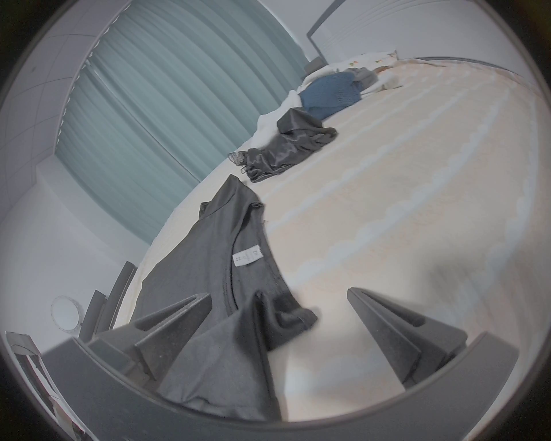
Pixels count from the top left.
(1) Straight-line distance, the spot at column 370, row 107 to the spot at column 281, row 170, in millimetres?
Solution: 240 millimetres
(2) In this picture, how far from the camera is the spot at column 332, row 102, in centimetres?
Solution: 30.2 centimetres
